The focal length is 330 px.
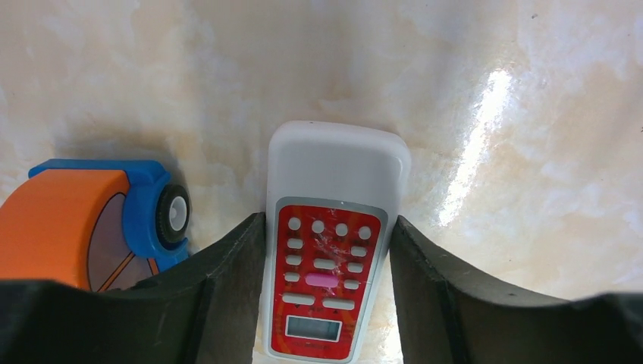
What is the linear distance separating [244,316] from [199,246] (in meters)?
0.07

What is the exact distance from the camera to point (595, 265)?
158mm

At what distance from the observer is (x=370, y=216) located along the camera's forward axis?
0.13m

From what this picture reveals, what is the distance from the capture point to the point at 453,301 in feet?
0.23

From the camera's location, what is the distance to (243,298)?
10.1cm

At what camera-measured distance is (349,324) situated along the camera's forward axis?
159mm

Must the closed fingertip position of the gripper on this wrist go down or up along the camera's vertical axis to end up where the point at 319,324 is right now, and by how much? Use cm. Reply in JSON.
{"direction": "down", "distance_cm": 5.1}

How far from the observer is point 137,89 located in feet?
0.42

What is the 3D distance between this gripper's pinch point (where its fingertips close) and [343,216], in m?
0.02

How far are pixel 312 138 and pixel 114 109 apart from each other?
8.4 centimetres

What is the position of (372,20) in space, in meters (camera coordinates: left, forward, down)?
(-0.016, 0.112, -0.056)

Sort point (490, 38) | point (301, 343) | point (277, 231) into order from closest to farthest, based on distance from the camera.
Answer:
point (490, 38) < point (277, 231) < point (301, 343)

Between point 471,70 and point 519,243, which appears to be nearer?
point 471,70

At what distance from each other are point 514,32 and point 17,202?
0.18 m

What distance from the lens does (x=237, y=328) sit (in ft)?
0.32

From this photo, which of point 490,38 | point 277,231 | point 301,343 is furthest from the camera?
point 301,343

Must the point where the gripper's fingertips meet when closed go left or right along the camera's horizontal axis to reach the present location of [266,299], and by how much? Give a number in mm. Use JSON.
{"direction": "left", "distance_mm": 29}

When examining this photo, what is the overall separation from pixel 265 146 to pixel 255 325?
0.07 meters

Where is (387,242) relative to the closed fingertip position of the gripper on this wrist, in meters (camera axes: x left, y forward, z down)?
(-0.025, -0.013, 0.006)

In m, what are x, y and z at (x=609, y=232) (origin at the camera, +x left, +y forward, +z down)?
(-0.130, 0.149, 0.023)

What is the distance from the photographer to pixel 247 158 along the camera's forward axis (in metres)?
0.14

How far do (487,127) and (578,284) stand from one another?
0.10 metres

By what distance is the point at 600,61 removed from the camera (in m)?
0.12

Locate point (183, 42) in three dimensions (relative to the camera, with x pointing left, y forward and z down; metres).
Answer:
(0.052, 0.119, -0.051)

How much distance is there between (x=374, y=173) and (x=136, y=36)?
0.10 m

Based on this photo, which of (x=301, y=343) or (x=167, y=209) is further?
(x=301, y=343)

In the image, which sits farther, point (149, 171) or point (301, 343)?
point (301, 343)
